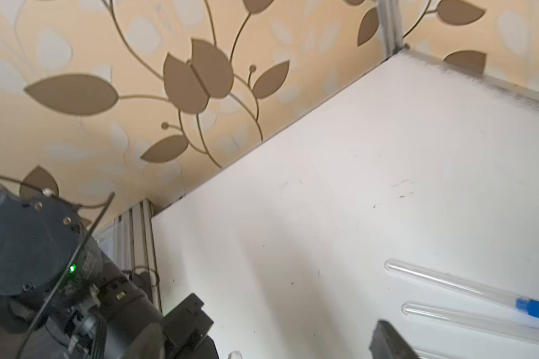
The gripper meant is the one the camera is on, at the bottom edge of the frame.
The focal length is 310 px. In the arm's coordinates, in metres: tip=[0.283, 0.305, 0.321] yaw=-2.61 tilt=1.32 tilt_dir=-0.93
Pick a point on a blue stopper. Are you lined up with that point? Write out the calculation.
Blue stopper: pixel (528, 307)
Going straight down, the gripper lands: below the image
Offset right in the image ~ 0.177 m
Offset up in the image ~ 0.113 m
Image right, in the arm's axes = (cos(yaw), sin(yaw)) = (cos(-2.61), sin(-2.61)) = (-0.862, -0.507)
Image up, in the arm's axes = (-sin(yaw), cos(yaw)) = (0.507, -0.862)
Move = offset right * image right + offset up * image up = 0.177 * (-0.862, -0.507) + 0.113 * (0.507, -0.862) = (-0.095, -0.187) m
Target = tip + move = (0.283, 0.305) + (-0.095, -0.187) = (0.188, 0.118) m
Distance to move = sqrt((-0.095)**2 + (-0.187)**2) = 0.210 m
Lined up (within 0.02 m)? 0.210 >= 0.02, so no
